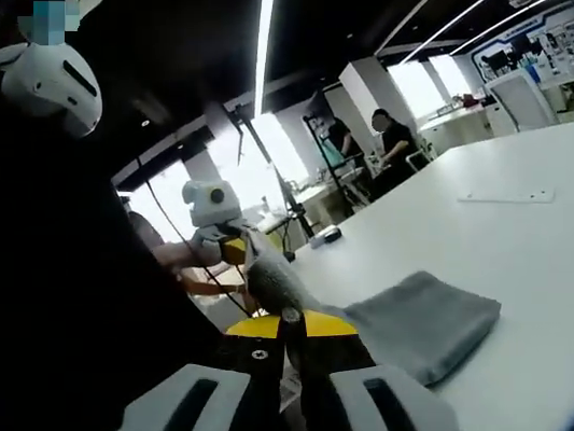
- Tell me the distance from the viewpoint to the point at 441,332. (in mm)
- Approximately 209 mm.
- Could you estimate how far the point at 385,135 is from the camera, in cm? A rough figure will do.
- Approximately 228 cm.
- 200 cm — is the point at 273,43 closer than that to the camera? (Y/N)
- N.
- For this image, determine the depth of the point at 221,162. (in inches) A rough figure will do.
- Approximately 177 in.
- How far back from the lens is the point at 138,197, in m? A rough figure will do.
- Approximately 4.17 m.
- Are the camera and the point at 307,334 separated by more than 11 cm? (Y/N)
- N.
